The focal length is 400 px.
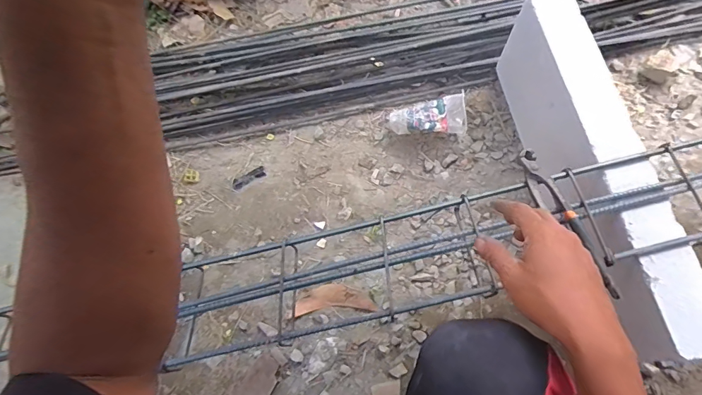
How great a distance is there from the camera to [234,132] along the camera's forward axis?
0.856 m

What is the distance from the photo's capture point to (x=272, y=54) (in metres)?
0.909

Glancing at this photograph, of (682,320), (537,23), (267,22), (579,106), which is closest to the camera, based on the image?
(682,320)

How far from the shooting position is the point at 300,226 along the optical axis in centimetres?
77.9

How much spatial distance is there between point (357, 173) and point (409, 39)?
0.372 meters

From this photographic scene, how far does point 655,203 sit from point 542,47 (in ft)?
0.998

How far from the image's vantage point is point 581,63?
64.3cm

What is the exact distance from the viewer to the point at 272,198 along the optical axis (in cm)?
80.1

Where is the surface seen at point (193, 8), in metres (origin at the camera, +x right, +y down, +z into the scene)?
(-0.399, -0.477, 1.000)

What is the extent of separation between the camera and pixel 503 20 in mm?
945

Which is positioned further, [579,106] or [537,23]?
[537,23]

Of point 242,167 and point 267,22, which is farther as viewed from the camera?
point 267,22

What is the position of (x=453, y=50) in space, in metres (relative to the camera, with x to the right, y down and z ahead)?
(0.239, -0.343, 0.922)

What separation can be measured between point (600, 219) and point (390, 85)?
0.513m

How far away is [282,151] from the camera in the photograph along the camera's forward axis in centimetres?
85.0

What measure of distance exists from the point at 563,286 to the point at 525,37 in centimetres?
55.7

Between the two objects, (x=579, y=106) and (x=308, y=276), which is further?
(x=579, y=106)

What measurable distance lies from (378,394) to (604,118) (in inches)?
22.44

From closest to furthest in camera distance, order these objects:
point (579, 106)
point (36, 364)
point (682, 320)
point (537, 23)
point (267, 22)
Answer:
point (36, 364), point (682, 320), point (579, 106), point (537, 23), point (267, 22)

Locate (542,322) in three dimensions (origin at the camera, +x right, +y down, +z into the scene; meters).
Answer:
(0.153, 0.100, 0.317)

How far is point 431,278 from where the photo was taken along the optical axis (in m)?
0.734

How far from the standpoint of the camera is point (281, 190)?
804 millimetres

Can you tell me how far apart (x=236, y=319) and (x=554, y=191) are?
22.25 inches
